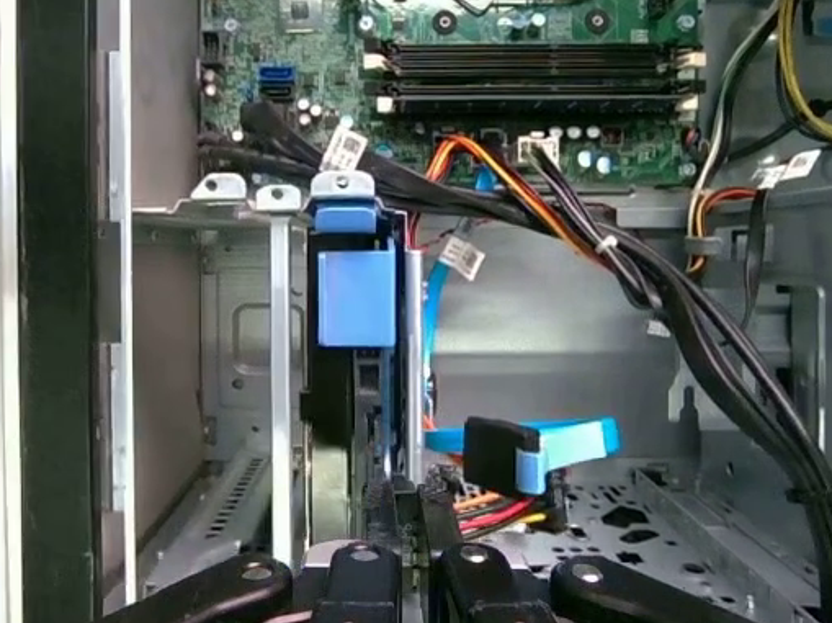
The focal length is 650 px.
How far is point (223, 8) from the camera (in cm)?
31.8
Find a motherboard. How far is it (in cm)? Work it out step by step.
Position in the image: (504, 2)
Edges: (203, 21), (698, 21)
Apparent span = 698 - 203 = 495 px
Real span ~ 24.4 cm
Distance from the camera = focal length * real span / apparent span = 650 * 24.4 / 495 = 32.0 cm
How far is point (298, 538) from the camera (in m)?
0.185
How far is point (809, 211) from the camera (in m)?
0.235
